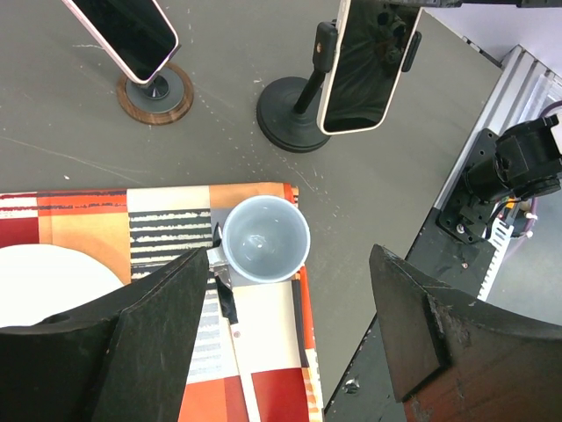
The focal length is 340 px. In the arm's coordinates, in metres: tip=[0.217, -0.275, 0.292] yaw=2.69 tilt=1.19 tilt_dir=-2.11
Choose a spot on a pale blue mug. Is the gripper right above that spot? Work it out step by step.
Pale blue mug: at (263, 238)
Going straight down, the gripper lands at: (239, 297)
Offset right in the picture ≈ 0.024 m
Offset up in the picture ≈ 0.066 m
Picture right, in the arm's axes = (cos(yaw), sin(yaw)) = (cos(2.69), sin(2.69)) = (-0.900, 0.436)
Picture up, in the arm's axes = (-sin(yaw), cos(yaw)) = (-0.436, -0.900)
Move = offset right · picture right + offset up · picture up = 0.024 · (-0.900, 0.436) + 0.066 · (-0.436, -0.900) = (-0.050, -0.049) m
Goal = tip + move = (0.217, -0.275) + (-0.050, -0.049) = (0.167, -0.324) m
Length of the move = √((-0.050)² + (-0.049)²) = 0.070 m
Lined up (within 0.02 m)? 0.070 ≥ 0.02, so no
